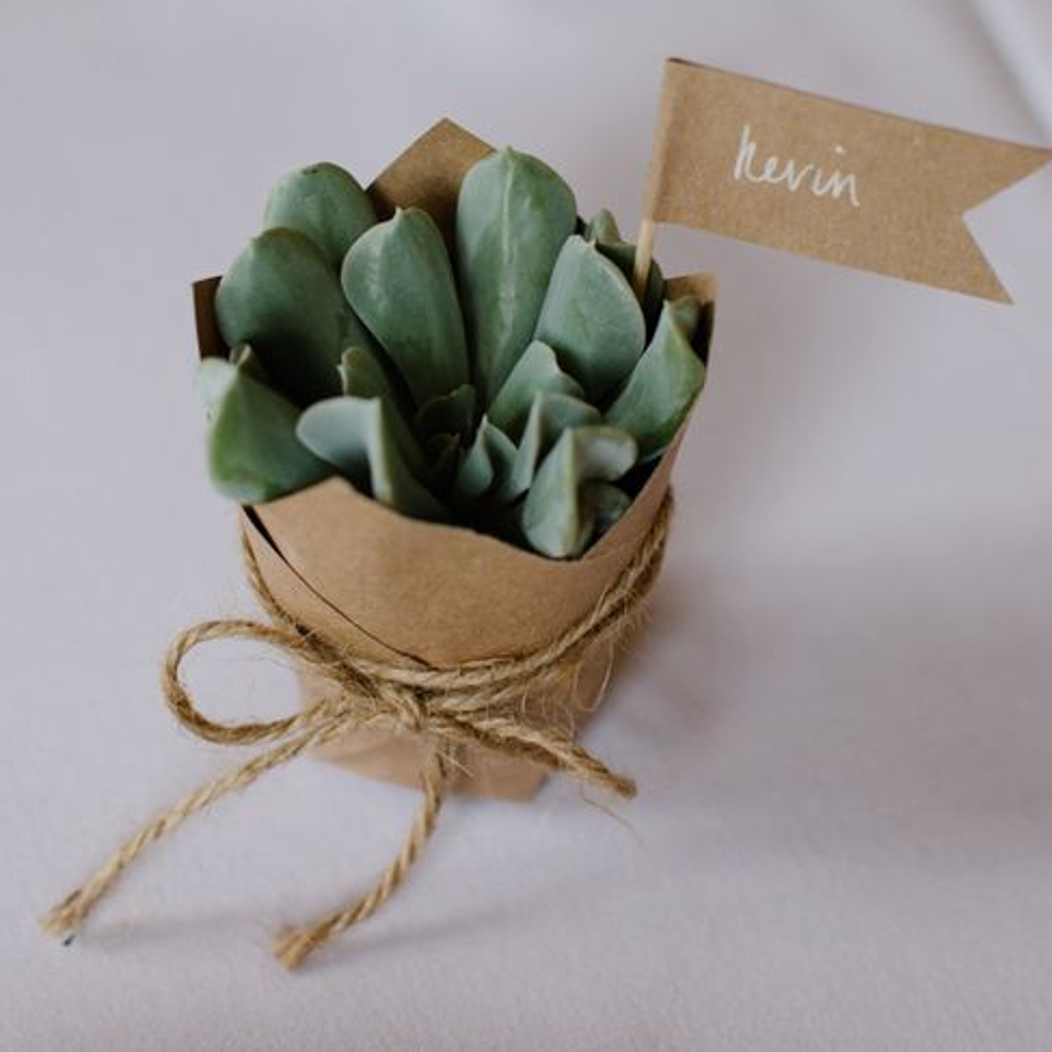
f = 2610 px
Prompt: To pick up the succulent plant, how wide is it across? Round it. Tell me briefly.
Response: Roughly 7 centimetres.

Prompt: How far from the kraft paper wrapper at pixel (435,564) is the green leaf at pixel (506,255)? Round it. Tell me briefly.
Response: About 5 centimetres, straight-line.

Prompt: The paper flag tag at pixel (826,180) from the succulent plant at pixel (448,357), distance? Round it. Answer in a sentence.
Response: The distance is about 6 centimetres.

Prompt: 4 centimetres of clearance, enough for the potted succulent favor? True or false?
Response: False.

Prompt: Depth reading at the kraft paper wrapper? Round it. Tell me briefly.
Response: Looks like 37 centimetres.

